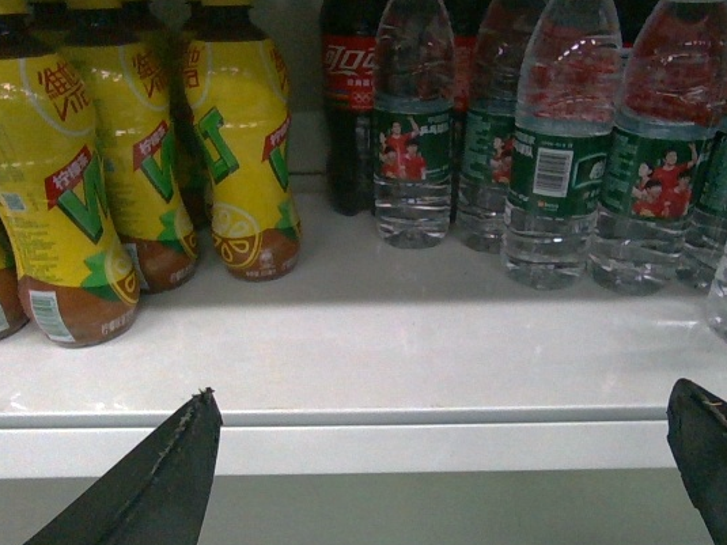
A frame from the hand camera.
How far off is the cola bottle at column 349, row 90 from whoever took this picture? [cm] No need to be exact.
Maybe 46 centimetres.
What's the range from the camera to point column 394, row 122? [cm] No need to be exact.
I'd say 42 centimetres.
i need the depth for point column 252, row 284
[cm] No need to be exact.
Looks like 42 centimetres.
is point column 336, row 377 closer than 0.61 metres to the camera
Yes
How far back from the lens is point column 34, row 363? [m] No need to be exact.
0.34 metres.
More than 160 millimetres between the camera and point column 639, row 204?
Yes
